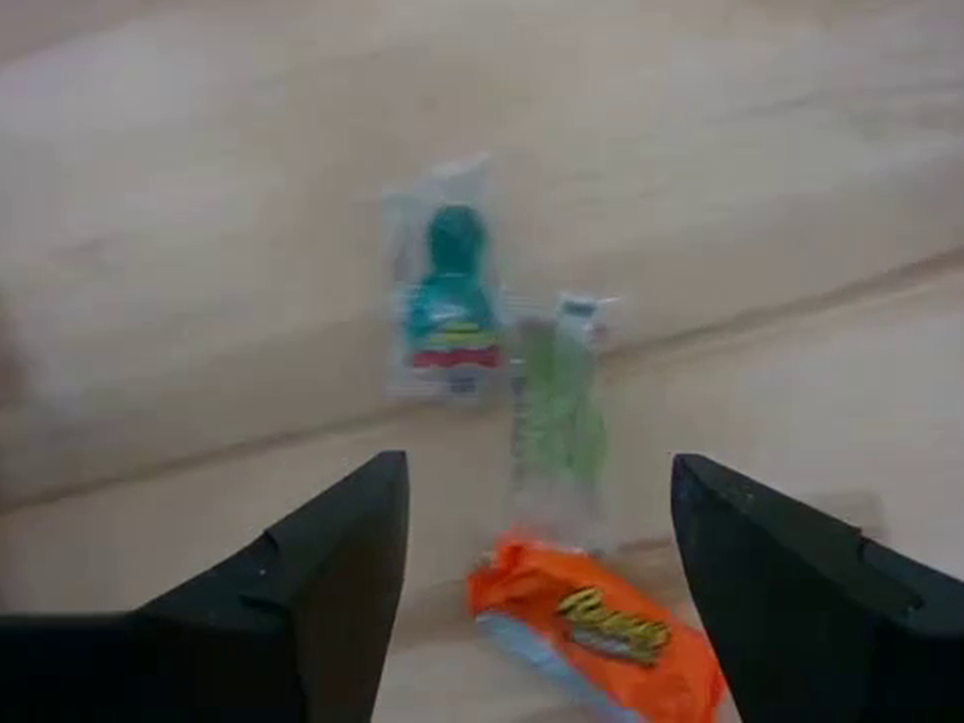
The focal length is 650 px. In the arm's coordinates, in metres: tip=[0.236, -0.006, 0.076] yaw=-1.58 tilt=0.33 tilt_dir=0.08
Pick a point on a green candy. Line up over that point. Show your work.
Green candy: at (561, 410)
Where the gripper would land: (526, 425)
Gap right in the image ≈ 0.010 m
Gap up in the image ≈ 0.004 m
Image right, in the arm's axes = (cos(yaw), sin(yaw)) = (cos(-1.58), sin(-1.58)) = (-0.009, -1.000)
Image up, in the arm's axes = (-sin(yaw), cos(yaw)) = (1.000, -0.009)
Move = gap right · image right + gap up · image up = 0.010 · (-0.009, -1.000) + 0.004 · (1.000, -0.009) = (0.004, -0.010) m
Target = tip + move = (0.236, -0.006) + (0.004, -0.010) = (0.240, -0.016) m
Length of the move = √(0.004² + (-0.010)²) = 0.011 m
Lined up already (within 0.02 m)? 0.011 < 0.02, so yes
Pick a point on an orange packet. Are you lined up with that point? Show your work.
Orange packet: at (595, 633)
Where the gripper would land: (526, 425)
Gap right in the image ≈ 0.019 m
Gap up in the image ≈ -0.057 m
Image right, in the arm's axes = (cos(yaw), sin(yaw)) = (cos(-1.58), sin(-1.58)) = (-0.009, -1.000)
Image up, in the arm's axes = (-sin(yaw), cos(yaw)) = (1.000, -0.009)
Move = gap right · image right + gap up · image up = 0.019 · (-0.009, -1.000) + (-0.057) · (1.000, -0.009) = (-0.057, -0.018) m
Target = tip + move = (0.236, -0.006) + (-0.057, -0.018) = (0.179, -0.024) m
Length of the move = √((-0.057)² + (-0.018)²) = 0.060 m
Lined up (within 0.02 m)? 0.060 ≥ 0.02, so no
